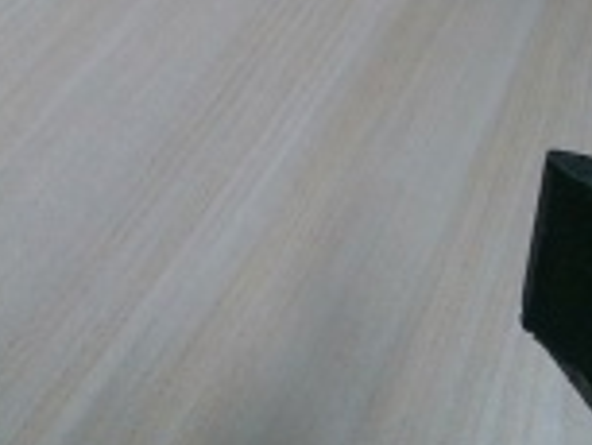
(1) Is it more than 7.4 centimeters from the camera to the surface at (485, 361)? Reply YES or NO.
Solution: YES
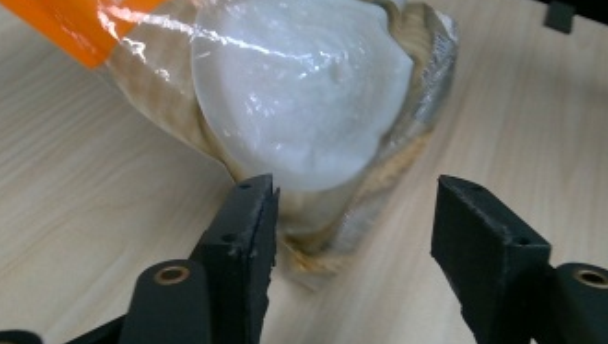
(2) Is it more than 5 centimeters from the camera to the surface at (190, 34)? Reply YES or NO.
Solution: YES
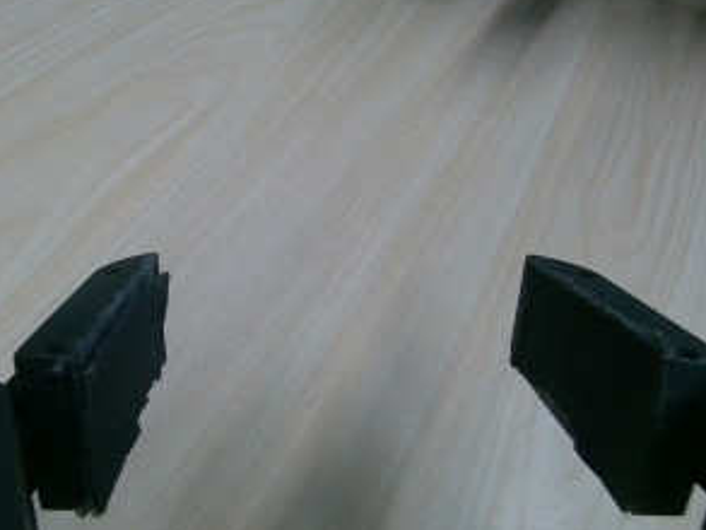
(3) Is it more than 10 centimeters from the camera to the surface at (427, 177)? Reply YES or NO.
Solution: YES
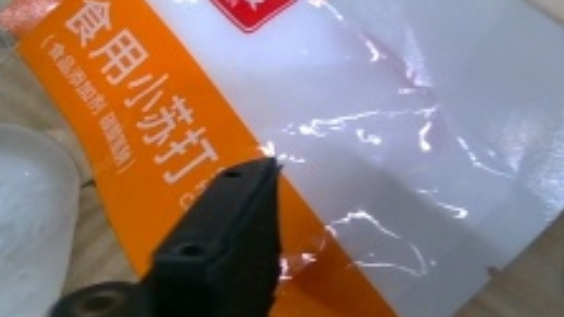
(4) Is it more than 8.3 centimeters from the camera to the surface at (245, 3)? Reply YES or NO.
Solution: YES
